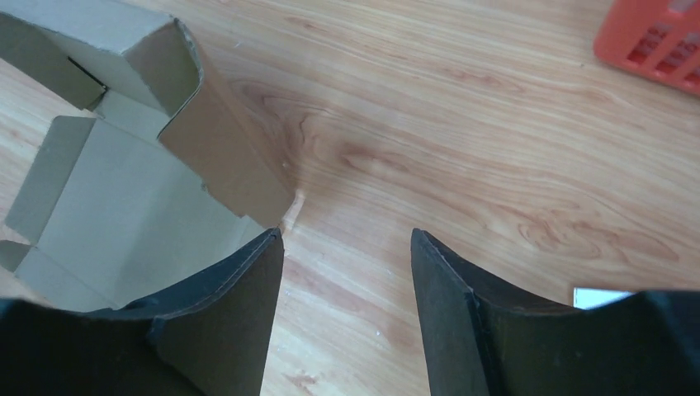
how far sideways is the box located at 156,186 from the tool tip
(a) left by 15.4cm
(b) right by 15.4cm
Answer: (a) left by 15.4cm
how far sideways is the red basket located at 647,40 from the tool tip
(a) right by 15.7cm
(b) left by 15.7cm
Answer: (a) right by 15.7cm
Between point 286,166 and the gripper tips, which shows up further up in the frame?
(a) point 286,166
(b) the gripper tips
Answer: (a) point 286,166
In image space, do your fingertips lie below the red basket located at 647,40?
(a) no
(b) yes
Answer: (b) yes
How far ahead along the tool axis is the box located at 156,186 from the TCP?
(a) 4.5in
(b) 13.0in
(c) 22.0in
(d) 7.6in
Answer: (a) 4.5in
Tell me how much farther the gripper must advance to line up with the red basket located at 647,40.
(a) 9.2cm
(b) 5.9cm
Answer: (a) 9.2cm
